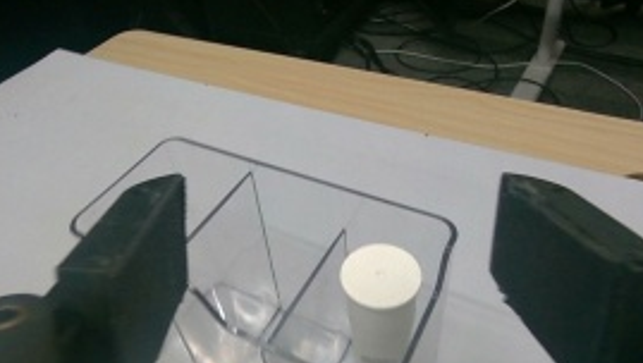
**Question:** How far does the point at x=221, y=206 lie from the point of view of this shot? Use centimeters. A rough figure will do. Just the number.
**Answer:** 21

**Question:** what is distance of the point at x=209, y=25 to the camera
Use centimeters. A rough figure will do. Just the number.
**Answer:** 153

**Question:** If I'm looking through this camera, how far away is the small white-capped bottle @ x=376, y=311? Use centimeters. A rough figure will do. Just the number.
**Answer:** 17

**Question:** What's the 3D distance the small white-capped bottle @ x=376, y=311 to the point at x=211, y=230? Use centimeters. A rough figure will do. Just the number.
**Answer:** 8

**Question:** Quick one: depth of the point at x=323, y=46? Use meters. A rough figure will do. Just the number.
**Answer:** 1.59

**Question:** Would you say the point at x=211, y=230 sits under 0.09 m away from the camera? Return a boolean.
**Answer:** False

